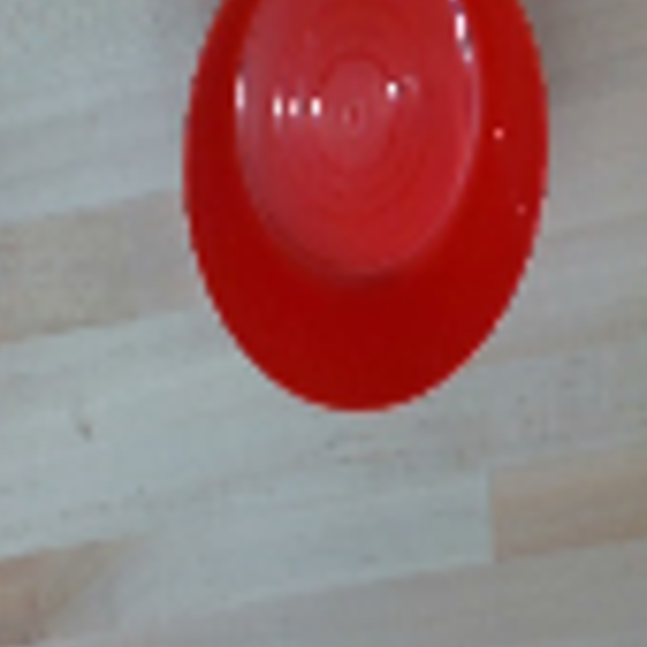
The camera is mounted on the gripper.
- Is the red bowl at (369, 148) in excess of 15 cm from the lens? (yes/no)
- yes
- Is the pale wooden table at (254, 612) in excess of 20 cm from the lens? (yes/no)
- yes
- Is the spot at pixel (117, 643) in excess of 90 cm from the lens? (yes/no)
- no
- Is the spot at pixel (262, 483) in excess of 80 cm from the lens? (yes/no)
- no
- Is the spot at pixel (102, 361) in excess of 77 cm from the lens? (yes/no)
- no
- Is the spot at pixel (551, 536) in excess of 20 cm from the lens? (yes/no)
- yes
